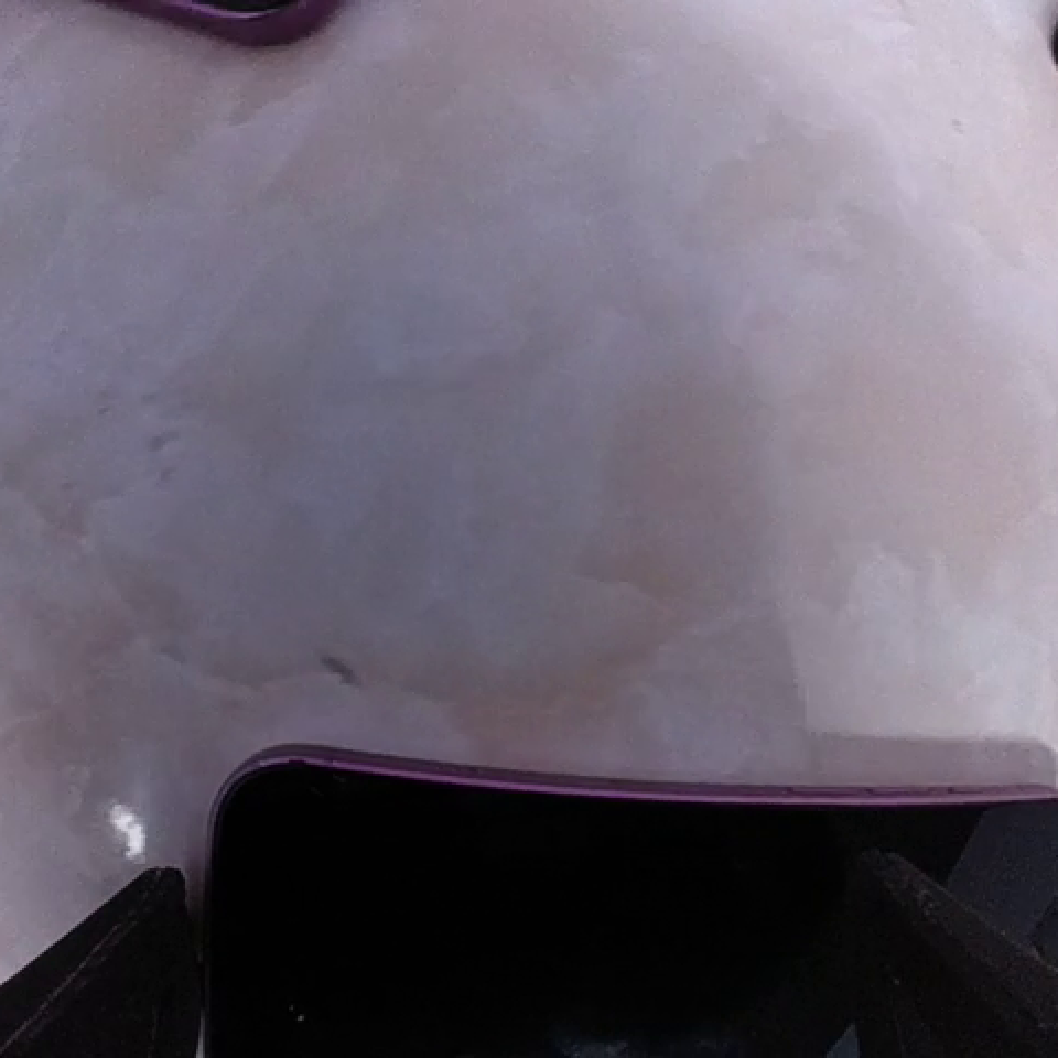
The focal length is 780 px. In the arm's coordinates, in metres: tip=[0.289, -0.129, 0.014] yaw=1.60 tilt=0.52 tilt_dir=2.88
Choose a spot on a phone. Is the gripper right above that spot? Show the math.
Phone: at (404, 909)
Where the gripper would land: (518, 909)
Error right in the image ≈ -0.015 m
Error up in the image ≈ 0.000 m
Image right, in the arm's axes = (cos(yaw), sin(yaw)) = (cos(1.60), sin(1.60)) = (-0.029, 1.000)
Image up, in the arm's axes = (-sin(yaw), cos(yaw)) = (-1.000, -0.029)
Move = error right × image right + error up × image up = -0.015 × (-0.029, 1.000) + 0.000 × (-1.000, -0.029) = (0.000, -0.015) m
Goal = tip + move = (0.289, -0.129) + (0.000, -0.015) = (0.289, -0.144) m
Distance to move = √(0.000² + (-0.015)²) = 0.015 m
Lined up (within 0.02 m)? 0.015 < 0.02, so yes
